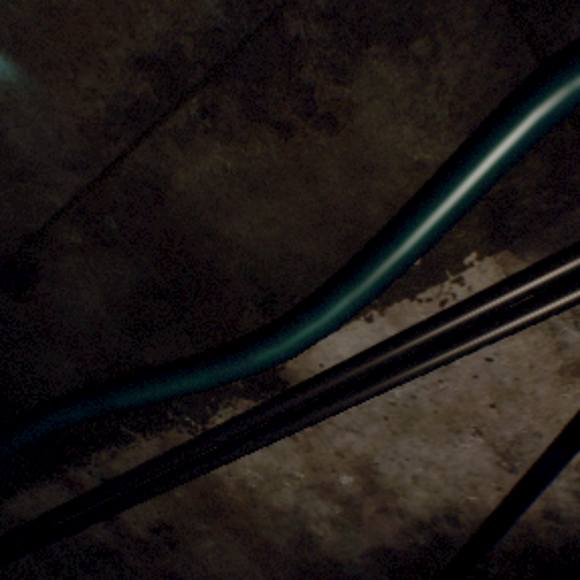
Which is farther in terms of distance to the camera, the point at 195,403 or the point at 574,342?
the point at 195,403

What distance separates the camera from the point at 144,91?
2.06 m

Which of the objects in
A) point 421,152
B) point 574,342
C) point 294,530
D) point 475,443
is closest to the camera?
point 421,152

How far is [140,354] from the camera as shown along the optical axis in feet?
8.59

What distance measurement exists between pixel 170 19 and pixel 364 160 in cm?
70

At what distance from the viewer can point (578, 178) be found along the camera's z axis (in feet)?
6.78

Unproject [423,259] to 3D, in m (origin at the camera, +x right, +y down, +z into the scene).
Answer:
(0.43, -0.08, 2.25)

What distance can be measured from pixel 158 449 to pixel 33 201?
124 cm

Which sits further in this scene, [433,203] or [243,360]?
[243,360]

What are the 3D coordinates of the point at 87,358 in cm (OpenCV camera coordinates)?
(-87, 30, 267)

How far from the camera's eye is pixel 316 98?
2046 mm

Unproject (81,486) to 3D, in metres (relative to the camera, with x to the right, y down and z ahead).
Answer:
(-1.06, 1.00, 3.07)

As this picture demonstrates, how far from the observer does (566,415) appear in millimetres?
2415

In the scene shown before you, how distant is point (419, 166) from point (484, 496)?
137 centimetres

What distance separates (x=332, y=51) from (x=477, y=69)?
0.40m

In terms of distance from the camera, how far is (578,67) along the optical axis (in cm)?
183

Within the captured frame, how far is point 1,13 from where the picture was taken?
1.87 metres

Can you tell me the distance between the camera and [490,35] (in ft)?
6.31

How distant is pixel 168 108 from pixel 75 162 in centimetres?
38

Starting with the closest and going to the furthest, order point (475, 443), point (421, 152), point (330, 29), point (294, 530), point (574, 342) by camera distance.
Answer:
point (330, 29) → point (421, 152) → point (574, 342) → point (475, 443) → point (294, 530)

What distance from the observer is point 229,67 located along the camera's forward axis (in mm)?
2011

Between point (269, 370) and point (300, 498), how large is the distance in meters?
0.69

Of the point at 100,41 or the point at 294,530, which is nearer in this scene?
the point at 100,41
